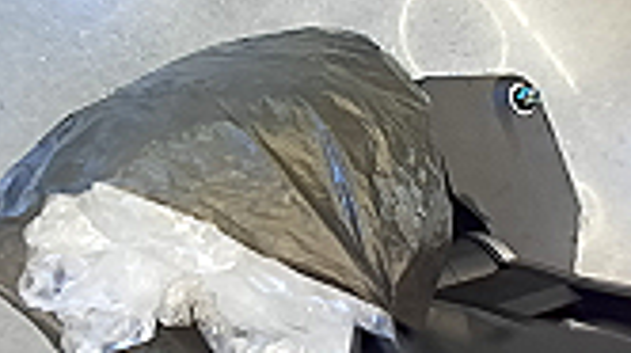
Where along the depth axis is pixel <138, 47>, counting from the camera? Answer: about 26.2 inches
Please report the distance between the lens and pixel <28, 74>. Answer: about 24.7 inches
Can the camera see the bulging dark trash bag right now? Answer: yes
